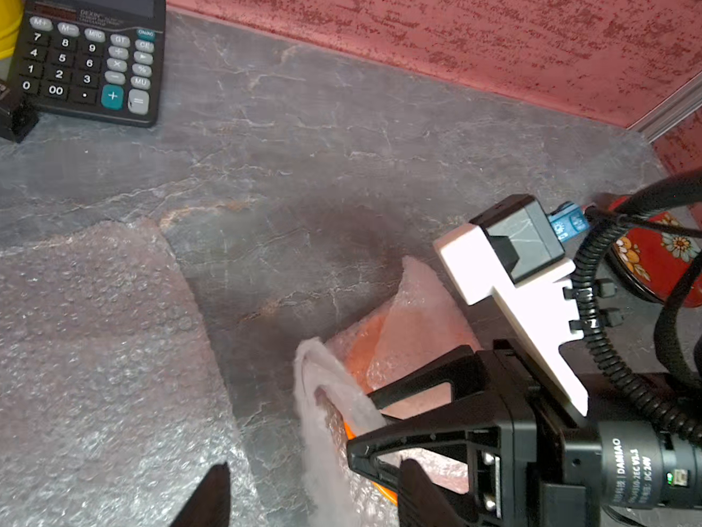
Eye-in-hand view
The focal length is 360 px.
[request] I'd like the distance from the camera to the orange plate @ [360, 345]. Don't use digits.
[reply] twenty-nine centimetres
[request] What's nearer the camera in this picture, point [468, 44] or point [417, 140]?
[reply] point [417, 140]
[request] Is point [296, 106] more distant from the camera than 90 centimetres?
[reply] no
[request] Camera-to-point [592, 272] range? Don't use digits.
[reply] seventeen centimetres
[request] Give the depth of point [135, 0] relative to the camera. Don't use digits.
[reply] thirty-four centimetres
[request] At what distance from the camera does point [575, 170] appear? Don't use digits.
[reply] fifty-nine centimetres
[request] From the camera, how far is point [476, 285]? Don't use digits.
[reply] seventeen centimetres
